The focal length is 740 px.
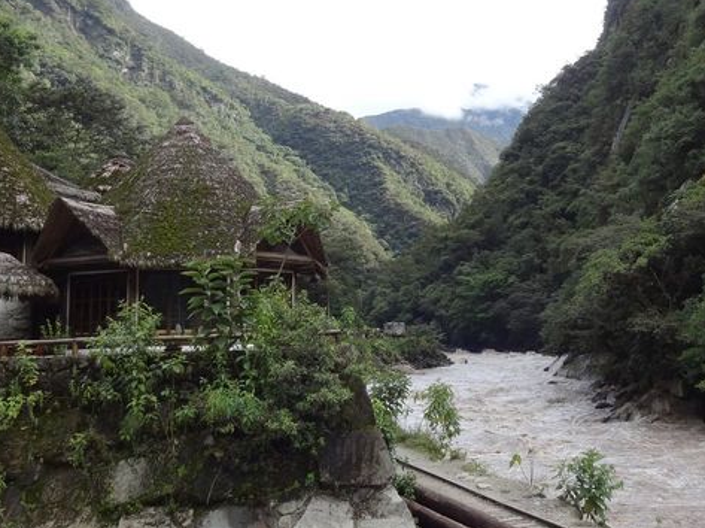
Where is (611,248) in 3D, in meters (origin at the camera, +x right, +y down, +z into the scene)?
(10.06, -0.60, 27.70)

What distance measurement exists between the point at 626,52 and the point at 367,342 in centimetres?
4524

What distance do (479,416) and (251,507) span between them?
1646 centimetres

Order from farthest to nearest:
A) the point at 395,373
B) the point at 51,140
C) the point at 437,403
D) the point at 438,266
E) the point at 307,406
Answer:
the point at 438,266 → the point at 51,140 → the point at 437,403 → the point at 395,373 → the point at 307,406

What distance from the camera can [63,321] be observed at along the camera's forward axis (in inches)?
560

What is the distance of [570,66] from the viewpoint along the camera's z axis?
6102 cm

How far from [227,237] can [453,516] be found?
5.77m

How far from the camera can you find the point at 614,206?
124 ft

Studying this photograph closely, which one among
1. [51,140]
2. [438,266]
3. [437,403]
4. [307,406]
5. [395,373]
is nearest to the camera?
[307,406]

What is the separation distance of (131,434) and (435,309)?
48547 mm

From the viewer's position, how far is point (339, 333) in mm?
9334

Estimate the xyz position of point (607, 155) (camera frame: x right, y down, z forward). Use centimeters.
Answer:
(1760, -744, 4901)

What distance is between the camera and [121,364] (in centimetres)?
860

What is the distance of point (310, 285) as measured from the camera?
41767 millimetres

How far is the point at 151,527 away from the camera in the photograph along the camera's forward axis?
830 centimetres

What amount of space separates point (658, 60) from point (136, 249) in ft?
136

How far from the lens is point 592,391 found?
2795 centimetres

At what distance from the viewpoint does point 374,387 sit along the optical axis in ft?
36.3

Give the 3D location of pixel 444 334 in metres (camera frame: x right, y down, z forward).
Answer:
(6.99, 5.26, 55.03)

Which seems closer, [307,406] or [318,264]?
[307,406]

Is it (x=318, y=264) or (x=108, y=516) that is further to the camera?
(x=318, y=264)

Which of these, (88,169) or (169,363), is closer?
(169,363)

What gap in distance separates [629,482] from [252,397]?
979cm
